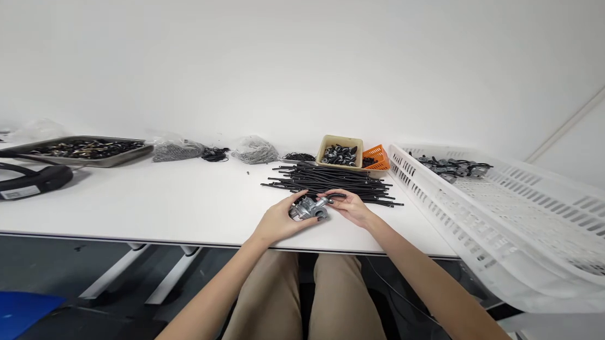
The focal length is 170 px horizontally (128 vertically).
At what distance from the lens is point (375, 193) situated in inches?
19.27

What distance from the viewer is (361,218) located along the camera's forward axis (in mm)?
359

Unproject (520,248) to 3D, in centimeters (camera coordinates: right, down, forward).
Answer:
(31.8, 15.1, 21.9)

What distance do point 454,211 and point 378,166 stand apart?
25.5cm

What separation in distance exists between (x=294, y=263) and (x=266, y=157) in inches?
18.55

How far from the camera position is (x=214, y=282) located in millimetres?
276

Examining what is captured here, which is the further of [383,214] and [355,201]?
[383,214]

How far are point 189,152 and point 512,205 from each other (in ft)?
3.664

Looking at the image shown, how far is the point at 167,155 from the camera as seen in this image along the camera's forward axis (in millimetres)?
661

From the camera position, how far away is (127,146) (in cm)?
70.7

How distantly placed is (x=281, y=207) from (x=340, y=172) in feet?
0.872

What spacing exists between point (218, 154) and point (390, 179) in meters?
0.651

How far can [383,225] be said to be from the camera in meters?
0.342

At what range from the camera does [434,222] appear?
395 millimetres

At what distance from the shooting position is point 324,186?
495 mm

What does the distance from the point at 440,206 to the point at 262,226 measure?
0.404 metres

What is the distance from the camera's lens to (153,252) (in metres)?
1.048

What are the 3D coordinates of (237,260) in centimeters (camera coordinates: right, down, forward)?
(-9.9, 18.8, 29.2)

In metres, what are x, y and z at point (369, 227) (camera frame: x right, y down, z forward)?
(0.142, 0.160, 0.352)
